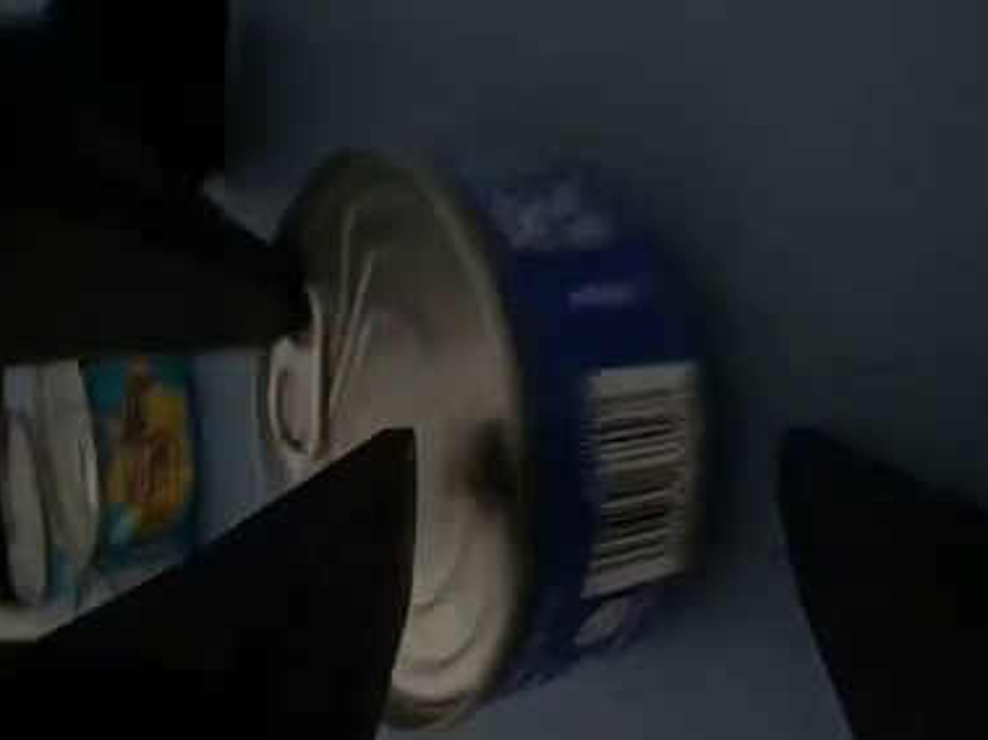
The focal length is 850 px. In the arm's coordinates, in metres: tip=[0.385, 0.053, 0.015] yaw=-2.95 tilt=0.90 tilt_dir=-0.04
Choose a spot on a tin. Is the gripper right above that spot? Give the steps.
Tin: at (497, 338)
Going straight down, the gripper lands at: (605, 451)
Error right in the picture ≈ -0.006 m
Error up in the picture ≈ 0.014 m
Picture right, in the arm's axes = (cos(yaw), sin(yaw)) = (cos(-2.95), sin(-2.95)) = (-0.982, -0.190)
Picture up, in the arm's axes = (-sin(yaw), cos(yaw)) = (0.190, -0.982)
Move = error right × picture right + error up × picture up = -0.006 × (-0.982, -0.190) + 0.014 × (0.190, -0.982) = (0.009, -0.013) m
Target = tip + move = (0.385, 0.053) + (0.009, -0.013) = (0.394, 0.040) m
Length of the move = √(0.009² + (-0.013)²) = 0.016 m
Lined up (within 0.02 m)? 0.016 < 0.02, so yes
